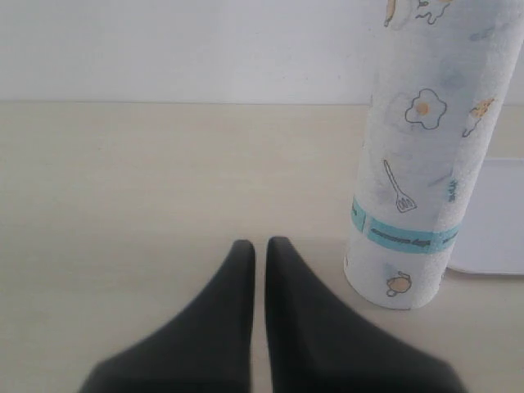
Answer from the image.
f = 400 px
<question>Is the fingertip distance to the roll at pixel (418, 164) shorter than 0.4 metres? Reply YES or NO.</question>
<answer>YES</answer>
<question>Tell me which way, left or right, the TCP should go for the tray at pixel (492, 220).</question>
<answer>right</answer>
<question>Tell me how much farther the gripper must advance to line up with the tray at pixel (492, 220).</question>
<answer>10.9 inches</answer>
